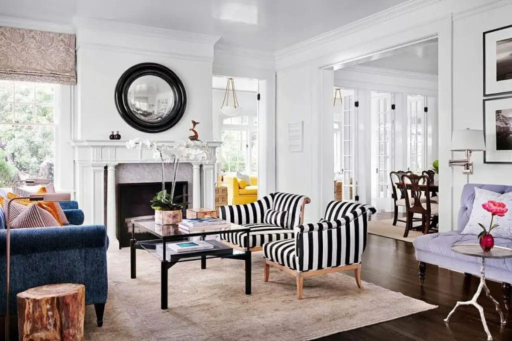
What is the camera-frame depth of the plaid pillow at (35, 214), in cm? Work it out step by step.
Opposite edges: (10, 227), (60, 224)
Real size across the view ~ 36.8 cm
Size in the image = sqrt((60 - 10)**2 + (227 - 224)**2) = 50 px
Focal length ~ 450 px
Depth = focal length * real size / size in the image = 450 * 36.8 / 50 = 331.2 cm
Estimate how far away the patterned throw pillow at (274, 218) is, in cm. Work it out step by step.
Opposite edges: (264, 216), (287, 219)
Real size across the view ~ 26.7 cm
Size in the image = sqrt((287 - 264)**2 + (219 - 216)**2) = 23 px
Depth = focal length * real size / size in the image = 450 * 26.7 / 23 = 522.4 cm
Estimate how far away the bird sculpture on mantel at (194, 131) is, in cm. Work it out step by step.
Opposite edges: (194, 120), (193, 140)
Real size across the view ~ 23.5 cm
Size in the image = sqrt((194 - 193)**2 + (140 - 120)**2) = 20 px
Depth = focal length * real size / size in the image = 450 * 23.5 / 20 = 528.8 cm
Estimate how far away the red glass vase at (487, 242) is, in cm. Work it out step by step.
Opposite edges: (486, 234), (486, 251)
Real size across the view ~ 11.6 cm
Size in the image = 251 - 234 = 17 px
Depth = focal length * real size / size in the image = 450 * 11.6 / 17 = 307.1 cm
